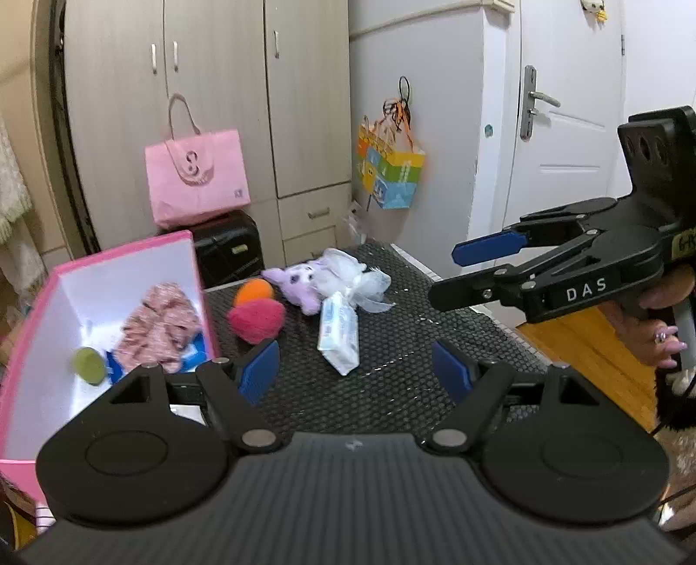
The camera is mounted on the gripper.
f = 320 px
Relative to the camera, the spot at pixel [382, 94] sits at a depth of 1.032 meters.
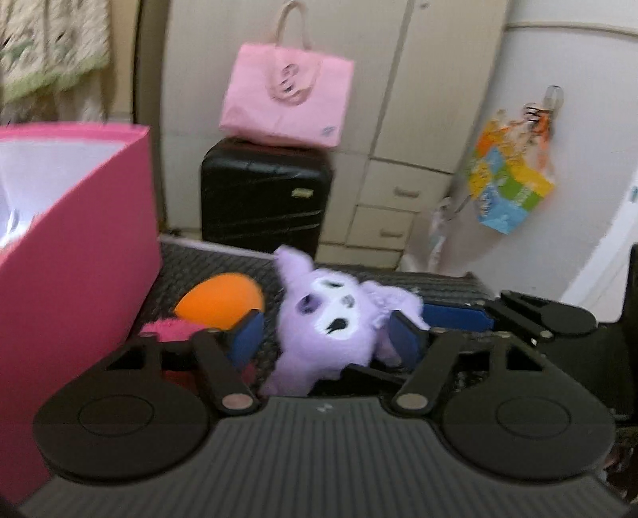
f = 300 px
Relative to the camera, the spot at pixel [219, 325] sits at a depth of 0.149 meters.
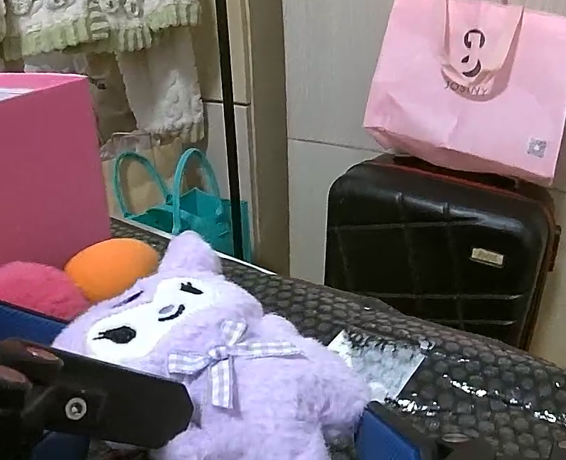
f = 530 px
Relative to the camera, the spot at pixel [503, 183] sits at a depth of 0.786 meters.
